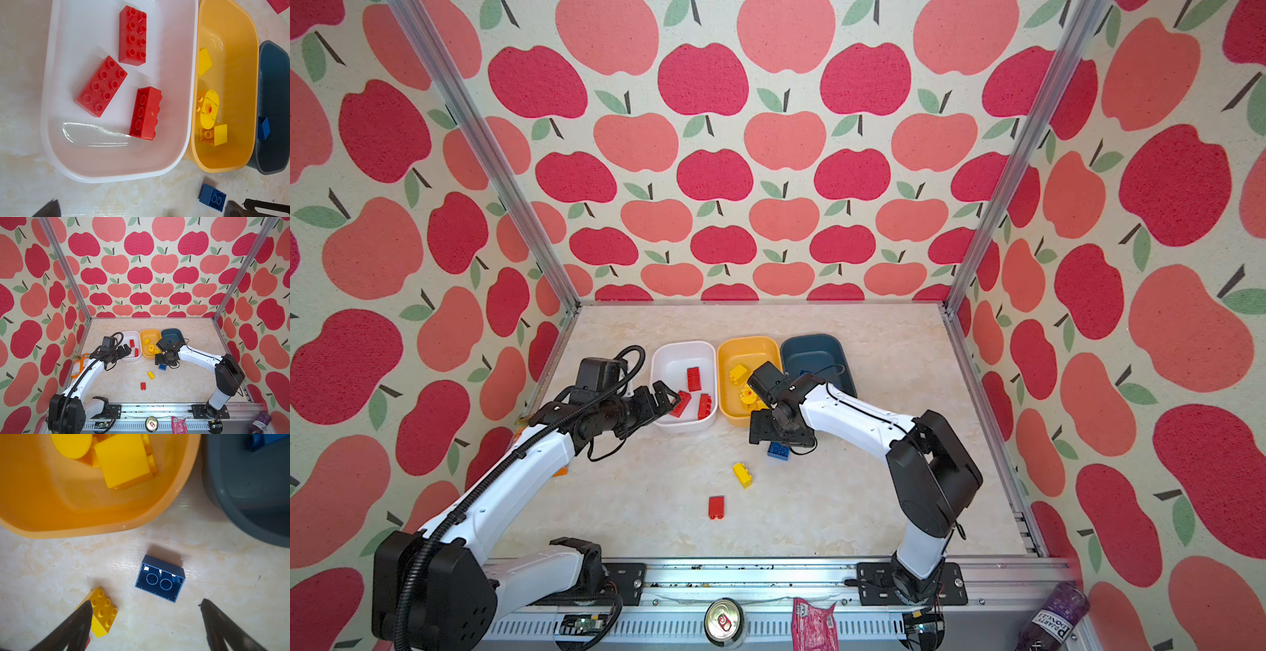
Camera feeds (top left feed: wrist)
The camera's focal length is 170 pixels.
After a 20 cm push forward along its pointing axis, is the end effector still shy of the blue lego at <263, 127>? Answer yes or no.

Yes.

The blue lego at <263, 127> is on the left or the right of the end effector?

right

